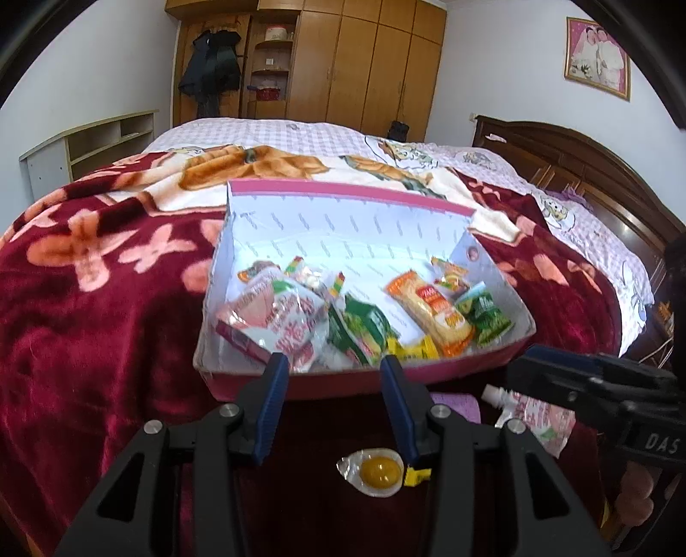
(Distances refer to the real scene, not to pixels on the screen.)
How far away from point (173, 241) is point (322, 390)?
9.17 inches

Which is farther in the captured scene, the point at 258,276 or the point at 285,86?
the point at 285,86

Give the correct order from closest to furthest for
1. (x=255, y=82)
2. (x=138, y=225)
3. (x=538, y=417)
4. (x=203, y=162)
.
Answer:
(x=538, y=417) < (x=138, y=225) < (x=203, y=162) < (x=255, y=82)

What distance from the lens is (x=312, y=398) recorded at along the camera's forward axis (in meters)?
0.172

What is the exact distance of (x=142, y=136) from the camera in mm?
1284

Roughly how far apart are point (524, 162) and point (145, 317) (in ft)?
6.739

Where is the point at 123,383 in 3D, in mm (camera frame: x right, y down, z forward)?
(-146, 64, 134)

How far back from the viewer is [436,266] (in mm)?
285

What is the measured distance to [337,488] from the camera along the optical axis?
0.141 metres

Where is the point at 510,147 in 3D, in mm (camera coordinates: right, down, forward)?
(1322, -1067, 1366)

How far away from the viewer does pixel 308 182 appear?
225 millimetres

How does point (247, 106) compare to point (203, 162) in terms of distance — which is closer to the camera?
point (203, 162)

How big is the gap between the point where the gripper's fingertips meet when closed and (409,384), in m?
0.048

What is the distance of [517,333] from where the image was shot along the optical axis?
207 mm

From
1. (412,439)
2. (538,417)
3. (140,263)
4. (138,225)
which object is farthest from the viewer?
(138,225)

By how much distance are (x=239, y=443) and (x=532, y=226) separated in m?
0.759

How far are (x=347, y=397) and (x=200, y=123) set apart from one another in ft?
3.703

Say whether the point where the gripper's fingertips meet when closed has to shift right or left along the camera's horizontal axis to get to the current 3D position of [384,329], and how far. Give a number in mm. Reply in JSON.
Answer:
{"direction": "right", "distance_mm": 39}

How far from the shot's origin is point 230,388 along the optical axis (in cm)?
14.5

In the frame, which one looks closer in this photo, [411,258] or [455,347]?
[455,347]

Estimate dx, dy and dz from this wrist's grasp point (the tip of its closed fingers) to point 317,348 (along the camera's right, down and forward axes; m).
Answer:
(-0.009, 0.005, 0.057)

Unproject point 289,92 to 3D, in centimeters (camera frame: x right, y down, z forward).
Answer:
(-41.2, -201.3, 205.4)

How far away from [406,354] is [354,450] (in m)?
0.082

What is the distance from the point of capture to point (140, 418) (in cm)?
13.3

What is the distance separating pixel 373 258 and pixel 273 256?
4.56 inches

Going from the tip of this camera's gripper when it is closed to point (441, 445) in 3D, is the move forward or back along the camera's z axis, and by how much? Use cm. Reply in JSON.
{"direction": "back", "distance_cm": 6.9}

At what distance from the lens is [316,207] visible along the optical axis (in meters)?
0.245
